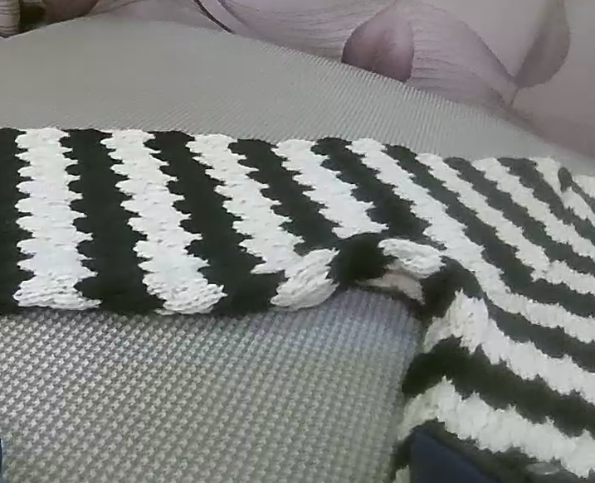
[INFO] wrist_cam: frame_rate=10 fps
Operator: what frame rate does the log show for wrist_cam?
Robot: The log shows 10 fps.
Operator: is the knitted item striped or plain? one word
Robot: Striped
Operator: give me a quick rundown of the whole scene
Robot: A black and white knitted piece, like a scarf, lies across a grey-beige mesh surface and bends downward on the right. Behind the surface is a pale pinkish area with darker rounded shapes. A dark navy object pokes in at the bottom right edge.
Operator: Need to know if the grey mat near (92, 393) is further from the camera than pixel (524, 145). (yes/no)
Robot: No
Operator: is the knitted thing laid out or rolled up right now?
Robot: It's laid out, with a bend and a bunched-up bit at the inside of the corner.
